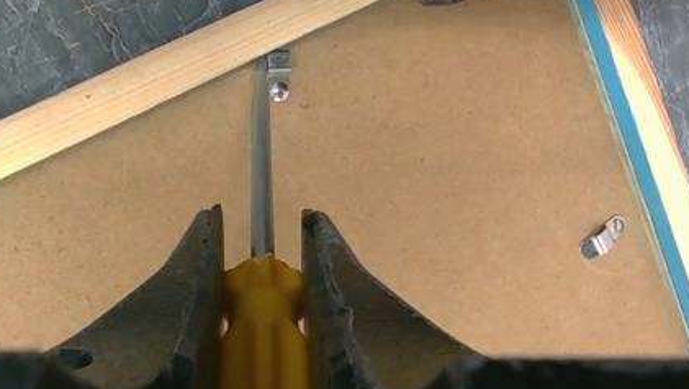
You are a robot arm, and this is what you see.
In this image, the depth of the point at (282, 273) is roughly one hundred twenty-two millimetres.
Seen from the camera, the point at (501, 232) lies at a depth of two hundred fifty-seven millimetres.
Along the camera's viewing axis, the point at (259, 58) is two hundred fourteen millimetres out.
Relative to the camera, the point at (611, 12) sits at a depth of two hundred fifty-two millimetres.
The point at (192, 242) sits one hundred twenty millimetres from the camera.
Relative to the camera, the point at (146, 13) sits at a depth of two hundred ten millimetres.
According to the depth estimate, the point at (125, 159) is two hundred six millimetres from the camera.
